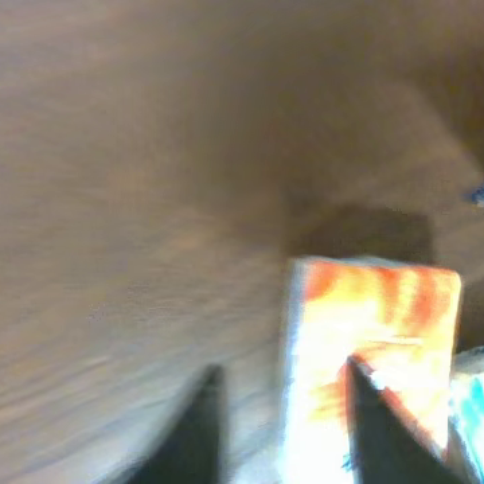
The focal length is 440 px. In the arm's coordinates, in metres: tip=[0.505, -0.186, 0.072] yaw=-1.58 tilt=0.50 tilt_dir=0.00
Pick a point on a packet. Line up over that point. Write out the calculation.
Packet: at (373, 311)
Going straight down, the gripper lands at: (275, 342)
Offset right in the image: about 0.032 m
Offset up in the image: about 0.015 m
Image right, in the arm's axes = (cos(yaw), sin(yaw)) = (cos(-1.58), sin(-1.58)) = (-0.009, -1.000)
Image up, in the arm's axes = (-sin(yaw), cos(yaw)) = (1.000, -0.009)
Move = offset right * image right + offset up * image up = 0.032 * (-0.009, -1.000) + 0.015 * (1.000, -0.009) = (0.015, -0.032) m
New position = tip + move = (0.505, -0.186) + (0.015, -0.032) = (0.520, -0.218) m
Distance to move = sqrt(0.015^2 + (-0.032)^2) = 0.035 m
Lined up already (within 0.02 m)? 0.035 >= 0.02, so no
